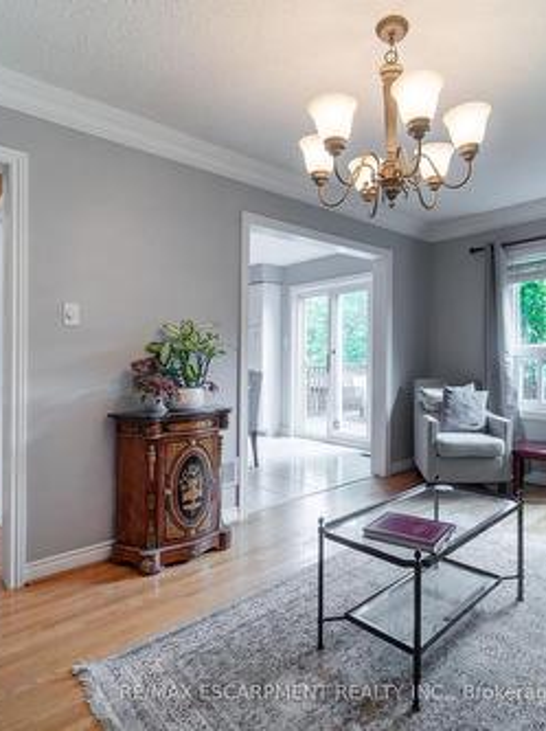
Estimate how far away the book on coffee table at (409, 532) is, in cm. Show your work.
Opposite edges: (368, 523), (448, 540)
Real span ≈ 32.5 cm
Span in the image = √((448 - 368)² + (540 - 523)²) = 82 px
Focal length ≈ 480 px
Distance from the camera = focal length × real span / span in the image = 480 × 32.5 / 82 = 190.2 cm
